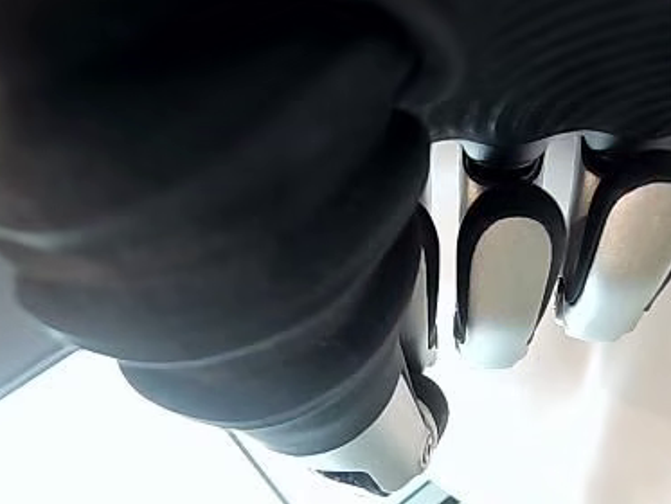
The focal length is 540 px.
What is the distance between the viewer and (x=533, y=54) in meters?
0.071

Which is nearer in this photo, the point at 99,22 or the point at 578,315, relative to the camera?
the point at 99,22

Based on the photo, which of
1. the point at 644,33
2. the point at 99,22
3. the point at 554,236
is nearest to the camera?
the point at 99,22

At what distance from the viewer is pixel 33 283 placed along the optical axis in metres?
0.065

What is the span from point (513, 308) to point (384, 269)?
0.039 meters

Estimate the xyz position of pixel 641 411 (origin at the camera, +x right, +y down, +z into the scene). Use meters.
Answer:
(0.098, 0.050, 0.158)

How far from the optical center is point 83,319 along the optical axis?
0.064 metres

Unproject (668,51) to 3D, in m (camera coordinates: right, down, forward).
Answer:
(0.048, -0.029, 0.076)

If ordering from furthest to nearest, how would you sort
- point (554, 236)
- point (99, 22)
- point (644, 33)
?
point (554, 236)
point (644, 33)
point (99, 22)

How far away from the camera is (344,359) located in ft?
0.248

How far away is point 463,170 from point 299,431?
0.054 metres

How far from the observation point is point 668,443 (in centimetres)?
15.3

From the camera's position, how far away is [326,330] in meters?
0.072

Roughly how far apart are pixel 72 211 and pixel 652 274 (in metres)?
0.096

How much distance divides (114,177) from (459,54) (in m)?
0.040

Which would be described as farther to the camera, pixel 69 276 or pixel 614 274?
pixel 614 274

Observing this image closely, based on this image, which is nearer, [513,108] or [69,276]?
[69,276]

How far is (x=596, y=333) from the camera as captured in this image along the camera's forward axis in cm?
11.1

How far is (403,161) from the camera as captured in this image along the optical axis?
2.63 inches

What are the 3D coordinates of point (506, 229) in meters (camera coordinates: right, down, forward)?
(0.029, -0.004, 0.091)

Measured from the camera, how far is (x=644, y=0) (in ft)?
0.220

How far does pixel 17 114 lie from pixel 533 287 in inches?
3.20
